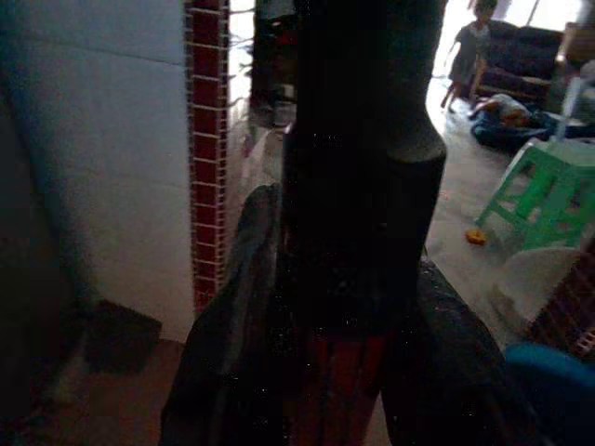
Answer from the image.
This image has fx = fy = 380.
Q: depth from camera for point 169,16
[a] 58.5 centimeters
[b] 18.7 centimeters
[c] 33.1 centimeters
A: a
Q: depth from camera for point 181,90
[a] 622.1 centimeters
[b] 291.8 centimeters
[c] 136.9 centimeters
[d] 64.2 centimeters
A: d
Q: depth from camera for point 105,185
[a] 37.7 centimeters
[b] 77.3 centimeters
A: b
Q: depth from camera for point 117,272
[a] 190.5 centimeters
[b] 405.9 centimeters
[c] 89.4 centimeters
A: c
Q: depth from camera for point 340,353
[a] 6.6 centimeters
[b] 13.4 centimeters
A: a
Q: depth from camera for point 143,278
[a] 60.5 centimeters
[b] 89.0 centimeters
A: b
